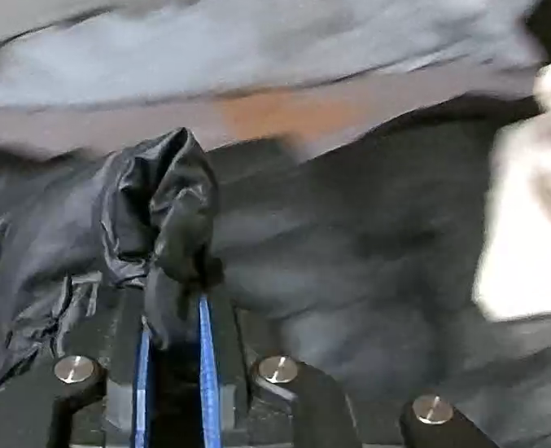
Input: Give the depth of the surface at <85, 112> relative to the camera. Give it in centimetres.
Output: 47.1
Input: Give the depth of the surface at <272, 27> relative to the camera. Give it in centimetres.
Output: 48.7
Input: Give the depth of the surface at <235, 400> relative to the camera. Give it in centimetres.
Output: 7.7
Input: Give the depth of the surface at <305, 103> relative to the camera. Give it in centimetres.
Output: 47.9
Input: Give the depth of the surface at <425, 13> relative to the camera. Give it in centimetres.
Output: 53.4
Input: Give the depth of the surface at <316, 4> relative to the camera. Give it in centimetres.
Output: 52.3
